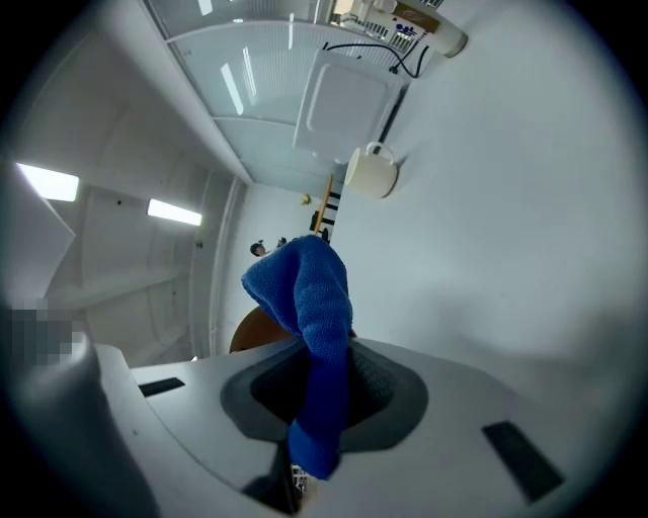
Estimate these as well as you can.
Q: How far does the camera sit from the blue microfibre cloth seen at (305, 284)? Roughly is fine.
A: 10 centimetres.
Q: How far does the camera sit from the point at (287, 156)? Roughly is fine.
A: 208 centimetres.
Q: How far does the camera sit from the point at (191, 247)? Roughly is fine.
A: 291 centimetres.
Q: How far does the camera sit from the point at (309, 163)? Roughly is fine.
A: 219 centimetres.
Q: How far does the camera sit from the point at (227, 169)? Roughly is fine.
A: 273 centimetres.
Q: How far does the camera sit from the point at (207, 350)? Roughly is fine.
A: 313 centimetres.
